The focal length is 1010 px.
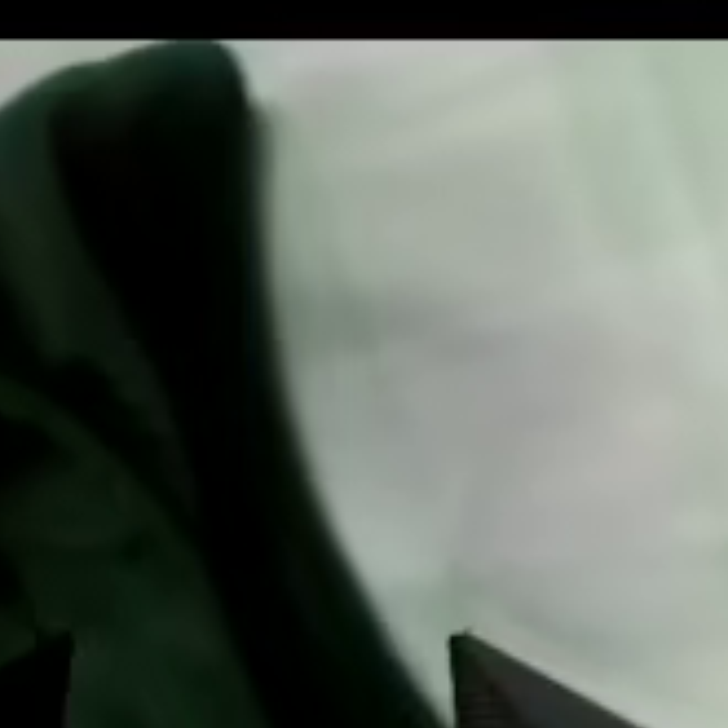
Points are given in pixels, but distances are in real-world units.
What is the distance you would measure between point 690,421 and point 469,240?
0.045 meters

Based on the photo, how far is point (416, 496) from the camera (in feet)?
0.606

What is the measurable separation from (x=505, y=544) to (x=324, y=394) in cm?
4.2

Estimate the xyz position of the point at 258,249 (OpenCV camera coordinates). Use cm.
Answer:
(-1.9, -2.1, 18.6)

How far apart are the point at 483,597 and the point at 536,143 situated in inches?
3.09

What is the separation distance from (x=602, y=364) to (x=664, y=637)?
4.7cm

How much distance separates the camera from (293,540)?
195 millimetres

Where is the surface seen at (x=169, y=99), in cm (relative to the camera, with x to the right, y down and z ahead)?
(-3.5, -4.7, 18.5)

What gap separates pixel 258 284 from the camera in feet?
0.616

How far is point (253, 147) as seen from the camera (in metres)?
0.184

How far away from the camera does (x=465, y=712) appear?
0.183 metres

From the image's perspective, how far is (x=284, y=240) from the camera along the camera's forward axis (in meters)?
0.185

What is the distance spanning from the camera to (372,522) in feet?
0.624

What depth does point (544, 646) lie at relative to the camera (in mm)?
180

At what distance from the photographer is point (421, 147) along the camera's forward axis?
171mm

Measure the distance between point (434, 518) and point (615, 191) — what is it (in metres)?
0.063

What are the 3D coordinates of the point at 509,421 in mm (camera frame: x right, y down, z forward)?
(25, 10, 175)
